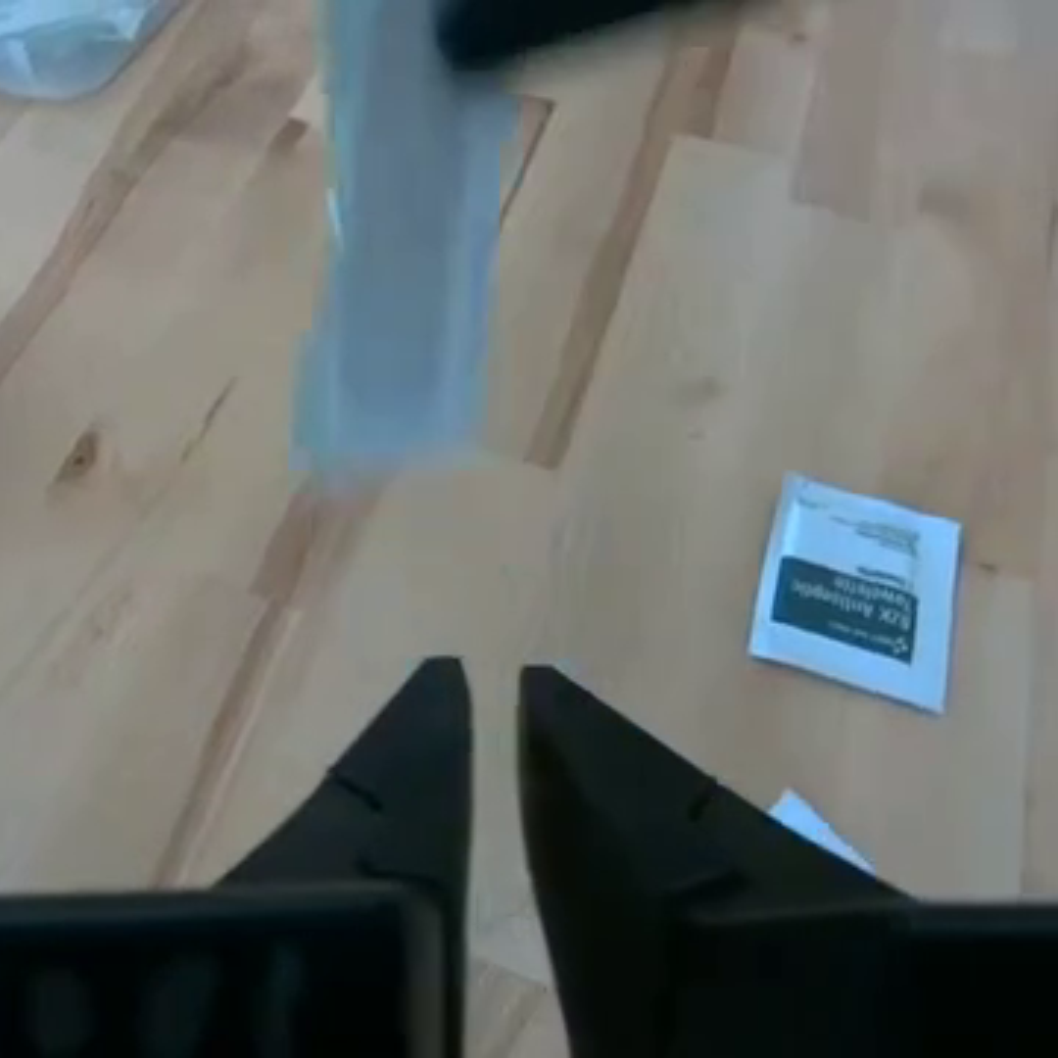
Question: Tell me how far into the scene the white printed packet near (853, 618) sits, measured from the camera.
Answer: Roughly 0.247 meters from the viewpoint.

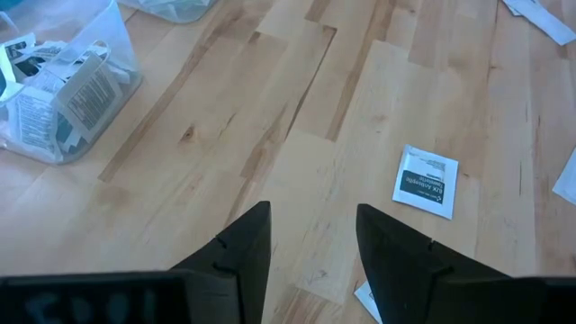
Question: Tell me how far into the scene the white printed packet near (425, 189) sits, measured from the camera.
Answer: Roughly 0.247 meters from the viewpoint.

